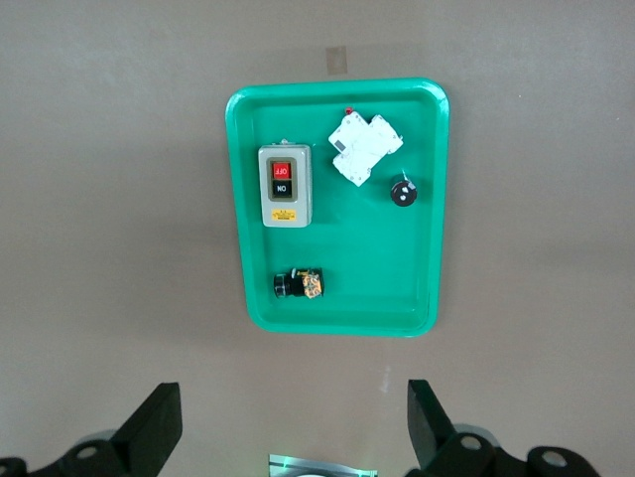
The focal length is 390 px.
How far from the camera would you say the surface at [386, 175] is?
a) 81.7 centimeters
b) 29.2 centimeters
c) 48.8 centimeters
c

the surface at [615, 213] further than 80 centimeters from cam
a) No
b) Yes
a

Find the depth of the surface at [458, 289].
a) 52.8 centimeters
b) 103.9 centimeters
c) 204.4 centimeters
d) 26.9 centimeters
a

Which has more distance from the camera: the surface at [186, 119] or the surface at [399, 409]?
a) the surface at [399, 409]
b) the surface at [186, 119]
a

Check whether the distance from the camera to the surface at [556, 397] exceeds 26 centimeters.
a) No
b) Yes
b

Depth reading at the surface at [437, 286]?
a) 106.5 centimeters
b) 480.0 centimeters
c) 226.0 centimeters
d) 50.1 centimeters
d

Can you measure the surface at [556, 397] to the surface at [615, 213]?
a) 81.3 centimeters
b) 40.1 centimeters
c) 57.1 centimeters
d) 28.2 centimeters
d

